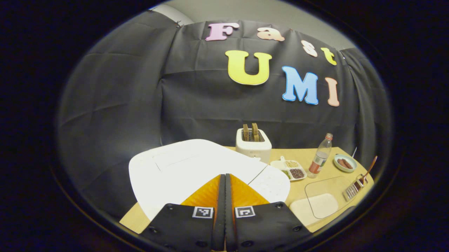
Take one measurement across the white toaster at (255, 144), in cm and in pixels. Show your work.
Real size ≈ 13.8 cm
Opposite edges: (235, 141), (271, 148)
Size in the image = √((271 - 235)² + (148 - 141)²) = 37 px
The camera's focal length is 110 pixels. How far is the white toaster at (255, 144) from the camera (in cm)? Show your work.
Depth = focal length × real size / size in the image = 110 × 13.8 / 37 = 41.0 cm
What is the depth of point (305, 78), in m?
0.631
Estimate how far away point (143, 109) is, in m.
0.634
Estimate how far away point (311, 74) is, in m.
0.613
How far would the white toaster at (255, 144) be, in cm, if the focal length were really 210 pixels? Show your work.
Depth = focal length × real size / size in the image = 210 × 13.8 / 37 = 78.3 cm
